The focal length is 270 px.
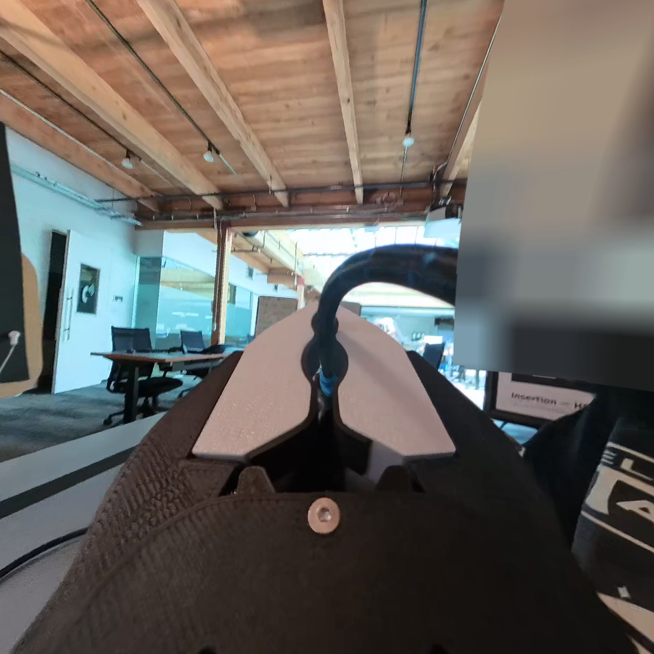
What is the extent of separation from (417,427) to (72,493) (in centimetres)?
57.3

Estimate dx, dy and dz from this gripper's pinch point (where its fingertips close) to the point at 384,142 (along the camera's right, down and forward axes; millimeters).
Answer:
(713, -2281, 3264)

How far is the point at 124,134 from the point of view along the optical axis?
308.8 cm

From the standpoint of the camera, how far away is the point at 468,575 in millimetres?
43

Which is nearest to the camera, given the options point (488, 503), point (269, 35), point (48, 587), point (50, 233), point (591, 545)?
point (488, 503)

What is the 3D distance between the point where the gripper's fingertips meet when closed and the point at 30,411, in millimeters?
4515

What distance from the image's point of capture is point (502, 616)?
0.127 ft

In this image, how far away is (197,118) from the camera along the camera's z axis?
3213 millimetres

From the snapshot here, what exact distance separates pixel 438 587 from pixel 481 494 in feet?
0.070

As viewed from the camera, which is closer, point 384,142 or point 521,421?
point 521,421

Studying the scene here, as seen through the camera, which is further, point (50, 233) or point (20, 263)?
point (50, 233)

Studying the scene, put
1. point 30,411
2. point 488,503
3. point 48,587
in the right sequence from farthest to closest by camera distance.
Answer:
point 30,411, point 48,587, point 488,503

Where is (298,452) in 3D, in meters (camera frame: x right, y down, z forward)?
(-0.007, 0.032, 0.071)

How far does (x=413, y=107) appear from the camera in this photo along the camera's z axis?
9.416ft

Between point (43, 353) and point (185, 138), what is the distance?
11.894ft

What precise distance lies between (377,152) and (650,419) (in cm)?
411.8

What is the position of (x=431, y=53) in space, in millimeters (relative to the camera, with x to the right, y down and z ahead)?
(883, -2319, 2328)

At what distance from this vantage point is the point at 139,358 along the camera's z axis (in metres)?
2.226

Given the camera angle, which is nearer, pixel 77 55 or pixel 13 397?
pixel 77 55

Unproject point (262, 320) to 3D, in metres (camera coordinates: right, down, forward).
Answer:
(-0.406, -0.044, 1.716)

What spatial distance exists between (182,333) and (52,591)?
417.5 centimetres

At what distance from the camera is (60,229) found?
411.1 cm

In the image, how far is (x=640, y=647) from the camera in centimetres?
18.2

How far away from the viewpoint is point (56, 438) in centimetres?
237.4

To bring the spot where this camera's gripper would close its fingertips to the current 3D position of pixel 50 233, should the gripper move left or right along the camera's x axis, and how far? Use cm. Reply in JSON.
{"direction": "left", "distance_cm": 401.0}

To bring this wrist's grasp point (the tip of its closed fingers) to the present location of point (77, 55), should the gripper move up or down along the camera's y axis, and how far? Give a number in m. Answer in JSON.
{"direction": "up", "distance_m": 2.499}
